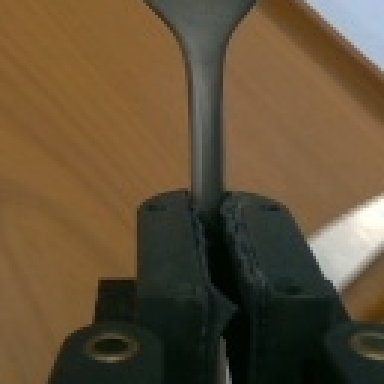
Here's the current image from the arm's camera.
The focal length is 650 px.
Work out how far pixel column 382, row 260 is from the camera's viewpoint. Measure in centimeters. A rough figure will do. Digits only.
20
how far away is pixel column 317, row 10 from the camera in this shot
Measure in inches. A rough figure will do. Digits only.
10
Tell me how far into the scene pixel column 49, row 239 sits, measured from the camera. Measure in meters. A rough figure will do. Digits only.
0.21
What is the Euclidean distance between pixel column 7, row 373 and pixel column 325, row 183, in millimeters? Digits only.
118
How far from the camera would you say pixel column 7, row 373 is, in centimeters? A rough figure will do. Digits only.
19
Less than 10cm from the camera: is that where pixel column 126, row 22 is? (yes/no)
No.
